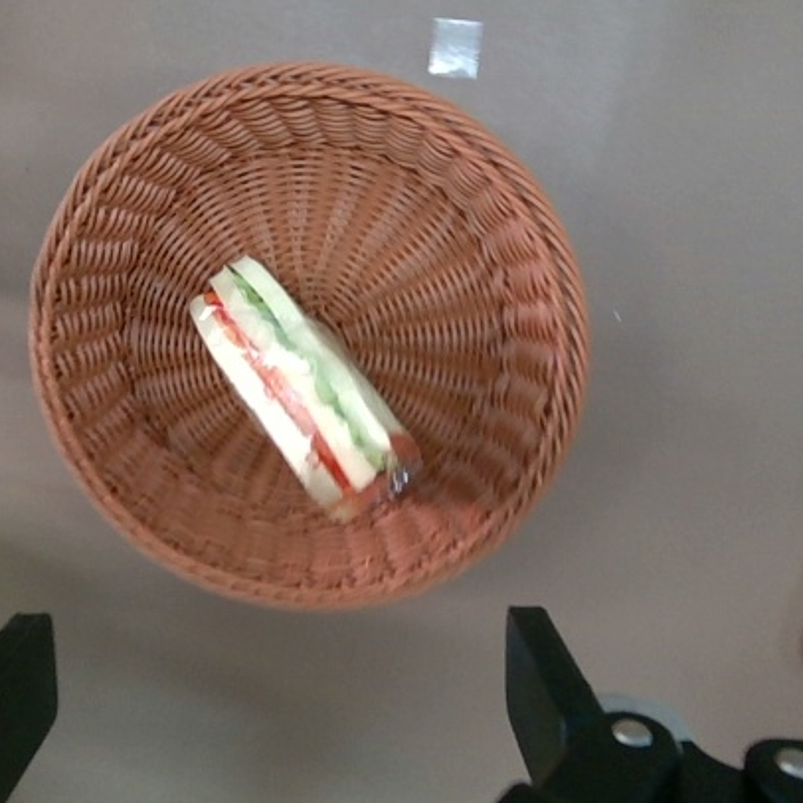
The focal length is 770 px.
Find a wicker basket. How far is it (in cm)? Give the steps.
Position in the image: (119, 232)
Endpoints: (30, 336), (588, 336)
Span in pixels = 588 - 30 = 558 px
Real span ≈ 29.4 cm
Distance = focal length * real span / span in pixels = 770 * 29.4 / 558 = 40.6 cm
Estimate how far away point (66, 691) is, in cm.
52.5
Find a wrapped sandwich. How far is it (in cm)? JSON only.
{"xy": [297, 390], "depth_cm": 37.5}
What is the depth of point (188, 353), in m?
0.450
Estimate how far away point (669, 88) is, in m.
0.417
